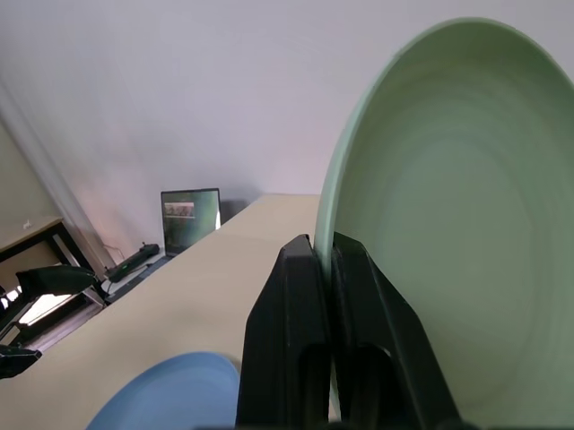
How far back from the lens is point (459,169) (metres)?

0.145

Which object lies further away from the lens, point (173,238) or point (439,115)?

point (173,238)

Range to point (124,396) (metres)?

0.409

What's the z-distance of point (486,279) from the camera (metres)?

0.151

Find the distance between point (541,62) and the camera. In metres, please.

0.141

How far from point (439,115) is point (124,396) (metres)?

0.443

